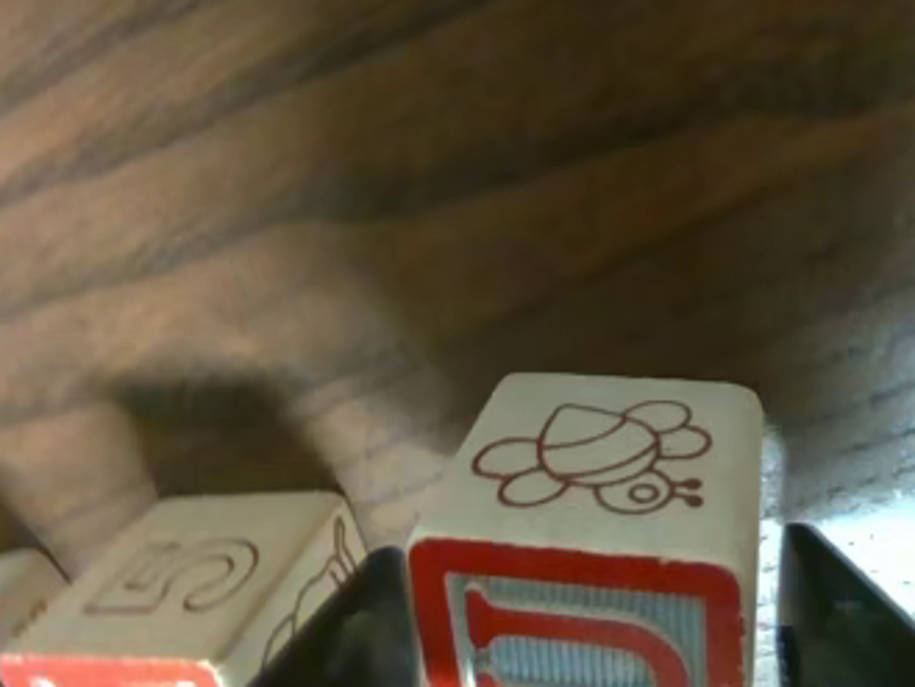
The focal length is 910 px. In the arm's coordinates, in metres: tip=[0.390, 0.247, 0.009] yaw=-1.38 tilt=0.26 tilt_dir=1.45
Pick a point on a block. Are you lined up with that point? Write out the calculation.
Block: pixel (585, 543)
Going straight down, the gripper lands at: (570, 618)
Gap right in the image: about 0.005 m
Gap up in the image: about 0.018 m
Image right, in the arm's axes = (cos(yaw), sin(yaw)) = (cos(-1.38), sin(-1.38)) = (0.190, -0.982)
Image up, in the arm's axes = (-sin(yaw), cos(yaw)) = (0.982, 0.190)
Move = gap right * image right + gap up * image up = 0.005 * (0.190, -0.982) + 0.018 * (0.982, 0.190) = (0.019, -0.001) m
Goal = tip + move = (0.390, 0.247) + (0.019, -0.001) = (0.409, 0.246) m
Distance to move = sqrt(0.019^2 + (-0.001)^2) = 0.019 m
Lined up (within 0.02 m)? 0.019 < 0.02, so yes
